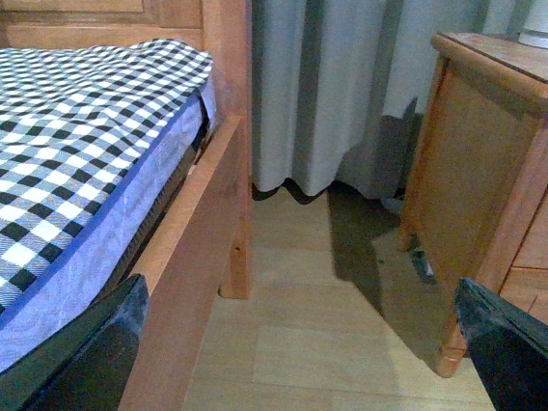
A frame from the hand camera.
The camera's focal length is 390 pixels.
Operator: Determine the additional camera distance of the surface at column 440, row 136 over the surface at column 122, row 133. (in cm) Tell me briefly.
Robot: by 44 cm
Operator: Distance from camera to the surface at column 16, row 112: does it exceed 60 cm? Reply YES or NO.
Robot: NO.
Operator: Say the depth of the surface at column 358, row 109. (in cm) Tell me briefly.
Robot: I'd say 102 cm.
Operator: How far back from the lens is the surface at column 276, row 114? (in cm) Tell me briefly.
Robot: About 99 cm from the camera.
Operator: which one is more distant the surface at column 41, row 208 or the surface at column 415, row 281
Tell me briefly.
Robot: Looks like the surface at column 415, row 281.
